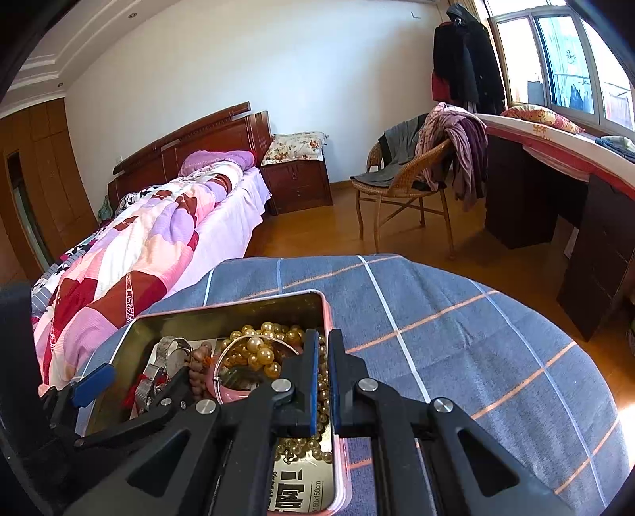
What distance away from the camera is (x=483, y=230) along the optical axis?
1297mm

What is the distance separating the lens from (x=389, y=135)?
115.4cm

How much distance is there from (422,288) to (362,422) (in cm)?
16.5

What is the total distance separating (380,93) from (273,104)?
37.84 inches

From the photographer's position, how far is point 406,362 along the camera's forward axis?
15.9 centimetres

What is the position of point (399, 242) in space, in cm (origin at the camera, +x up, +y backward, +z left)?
(18.1, -135.5, -46.0)

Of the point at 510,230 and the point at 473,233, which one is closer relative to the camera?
the point at 510,230

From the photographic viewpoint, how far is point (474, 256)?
3.706 ft

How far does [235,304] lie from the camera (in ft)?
0.604

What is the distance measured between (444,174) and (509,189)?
499mm

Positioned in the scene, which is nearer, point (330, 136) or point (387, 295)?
point (387, 295)

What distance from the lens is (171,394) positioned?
110 mm

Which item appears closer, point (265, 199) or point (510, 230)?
point (510, 230)

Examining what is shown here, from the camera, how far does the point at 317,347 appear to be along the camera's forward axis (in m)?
0.105

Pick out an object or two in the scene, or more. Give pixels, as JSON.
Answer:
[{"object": "dark desk", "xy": [536, 191]}]

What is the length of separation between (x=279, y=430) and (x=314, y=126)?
7.507 ft

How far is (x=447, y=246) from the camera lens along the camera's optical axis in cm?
123.9

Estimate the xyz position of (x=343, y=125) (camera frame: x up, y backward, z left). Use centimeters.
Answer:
(133.4, -190.0, -21.2)
